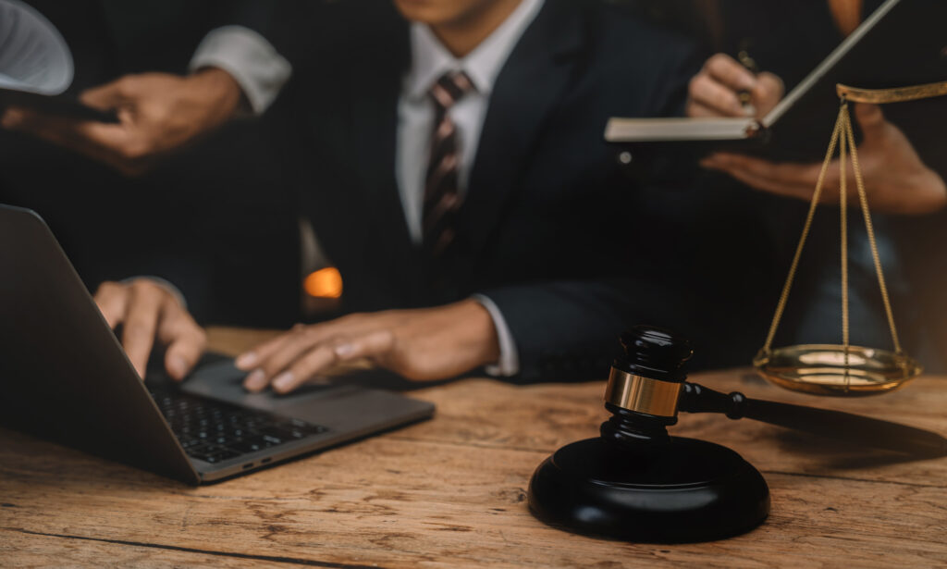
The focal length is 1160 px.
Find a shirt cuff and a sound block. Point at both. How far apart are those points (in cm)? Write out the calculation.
Shirt cuff: at (244, 63), depth ≈ 87.5 cm
Sound block: at (649, 491), depth ≈ 49.3 cm
Difference across the image ≈ 35.6 cm
Depth difference = 87.5 - 49.3 = 38.2 cm
Straight-line distance = sqrt(difference across the image^2 + depth difference^2) = sqrt(35.6^2 + 38.2^2) = 52.2 cm
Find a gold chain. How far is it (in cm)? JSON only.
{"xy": [843, 232], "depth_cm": 66.8}
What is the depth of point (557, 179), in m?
0.802
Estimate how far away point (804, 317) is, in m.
0.788
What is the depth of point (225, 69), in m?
0.876
